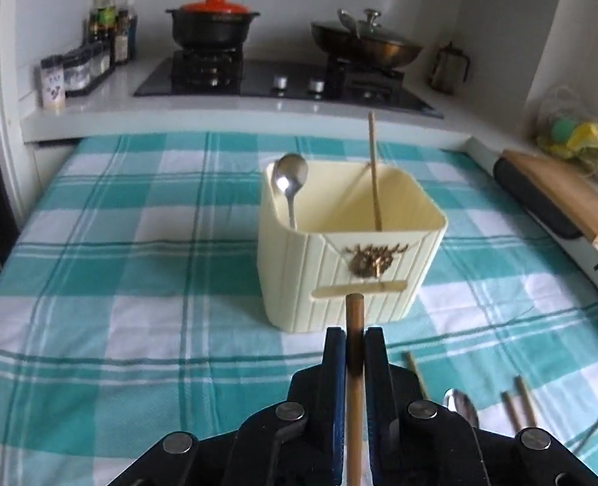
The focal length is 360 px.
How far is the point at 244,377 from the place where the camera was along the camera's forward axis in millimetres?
314

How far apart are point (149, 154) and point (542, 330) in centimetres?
68.8

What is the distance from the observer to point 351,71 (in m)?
0.902

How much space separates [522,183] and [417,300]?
0.415m

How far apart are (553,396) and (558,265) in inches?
11.45

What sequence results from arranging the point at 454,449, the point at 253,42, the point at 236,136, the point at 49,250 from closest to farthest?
1. the point at 454,449
2. the point at 49,250
3. the point at 236,136
4. the point at 253,42

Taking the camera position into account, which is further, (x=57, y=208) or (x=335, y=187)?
(x=57, y=208)

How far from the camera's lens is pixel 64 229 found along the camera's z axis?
0.433 meters

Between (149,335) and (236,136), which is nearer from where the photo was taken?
(149,335)

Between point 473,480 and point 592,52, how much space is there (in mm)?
1235

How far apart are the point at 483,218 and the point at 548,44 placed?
2.091 feet

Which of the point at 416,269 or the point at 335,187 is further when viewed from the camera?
the point at 335,187

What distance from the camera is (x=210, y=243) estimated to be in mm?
452

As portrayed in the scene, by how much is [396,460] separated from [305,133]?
2.368 feet

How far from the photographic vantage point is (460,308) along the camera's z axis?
0.412 metres

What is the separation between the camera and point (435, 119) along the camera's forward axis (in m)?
0.835

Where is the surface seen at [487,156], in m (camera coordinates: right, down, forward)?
(0.425, -0.201, 0.739)

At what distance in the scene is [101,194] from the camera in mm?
505

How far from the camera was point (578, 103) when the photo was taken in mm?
761

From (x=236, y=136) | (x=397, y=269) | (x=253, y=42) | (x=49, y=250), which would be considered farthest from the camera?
(x=253, y=42)

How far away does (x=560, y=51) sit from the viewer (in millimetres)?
739

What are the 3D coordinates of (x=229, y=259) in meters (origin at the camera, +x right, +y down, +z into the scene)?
(-0.084, 0.020, 0.433)

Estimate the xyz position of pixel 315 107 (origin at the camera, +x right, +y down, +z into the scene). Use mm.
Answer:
(29, -291, 751)
